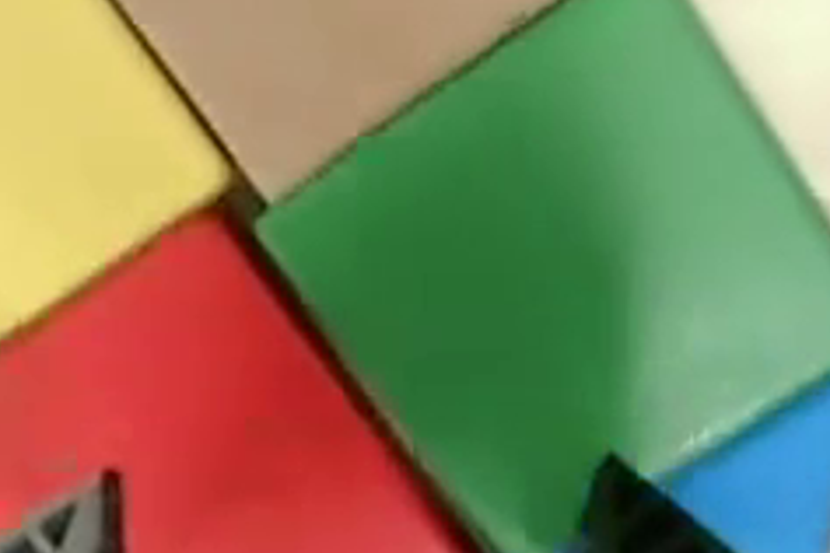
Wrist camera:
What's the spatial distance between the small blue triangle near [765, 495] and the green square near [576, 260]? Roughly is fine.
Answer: 23 mm
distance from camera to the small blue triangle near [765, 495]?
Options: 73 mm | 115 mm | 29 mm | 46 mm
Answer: 115 mm
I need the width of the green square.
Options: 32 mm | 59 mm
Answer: 32 mm
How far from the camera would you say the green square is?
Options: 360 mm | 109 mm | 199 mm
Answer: 109 mm
